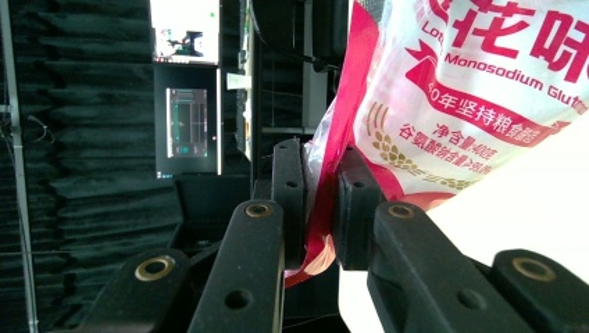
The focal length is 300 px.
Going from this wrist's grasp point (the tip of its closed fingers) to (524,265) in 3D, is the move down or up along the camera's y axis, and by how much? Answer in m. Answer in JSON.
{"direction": "down", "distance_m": 0.018}

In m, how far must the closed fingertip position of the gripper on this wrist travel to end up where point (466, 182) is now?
0.078

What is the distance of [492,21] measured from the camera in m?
0.114

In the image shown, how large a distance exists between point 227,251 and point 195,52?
5.930 feet

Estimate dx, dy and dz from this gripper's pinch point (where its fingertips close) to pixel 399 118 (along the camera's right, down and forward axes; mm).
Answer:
(31, -20, 5)

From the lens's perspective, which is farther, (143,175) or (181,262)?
(143,175)

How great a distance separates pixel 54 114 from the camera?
1.962 m

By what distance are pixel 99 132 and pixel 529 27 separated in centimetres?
235.5

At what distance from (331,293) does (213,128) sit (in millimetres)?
1086

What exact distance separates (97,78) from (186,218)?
1094 millimetres

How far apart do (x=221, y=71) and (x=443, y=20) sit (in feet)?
5.637

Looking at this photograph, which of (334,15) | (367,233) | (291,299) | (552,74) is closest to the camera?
(367,233)

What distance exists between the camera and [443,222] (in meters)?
0.326

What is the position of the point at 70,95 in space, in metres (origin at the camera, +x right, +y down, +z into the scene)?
(-1.469, -0.470, 1.961)

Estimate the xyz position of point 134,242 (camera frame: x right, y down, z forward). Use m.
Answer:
(-1.119, 0.529, 2.097)

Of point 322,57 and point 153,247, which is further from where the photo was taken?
point 153,247

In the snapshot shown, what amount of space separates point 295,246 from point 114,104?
2.300 meters

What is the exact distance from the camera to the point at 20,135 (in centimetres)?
192.9

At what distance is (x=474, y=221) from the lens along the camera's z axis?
0.286 metres

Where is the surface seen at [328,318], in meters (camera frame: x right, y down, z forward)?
(0.161, 0.716, 1.414)

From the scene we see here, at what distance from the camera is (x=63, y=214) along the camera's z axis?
2.022 m

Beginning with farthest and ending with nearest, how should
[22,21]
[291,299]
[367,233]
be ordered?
[22,21] > [291,299] > [367,233]

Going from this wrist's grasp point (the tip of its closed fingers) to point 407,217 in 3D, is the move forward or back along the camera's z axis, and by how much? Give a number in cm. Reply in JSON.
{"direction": "back", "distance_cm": 3.8}

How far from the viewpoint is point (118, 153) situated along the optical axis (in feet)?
6.661

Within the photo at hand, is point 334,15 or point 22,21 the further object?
point 22,21

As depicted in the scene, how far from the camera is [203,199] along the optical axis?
73.33 inches

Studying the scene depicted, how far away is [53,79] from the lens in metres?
1.942
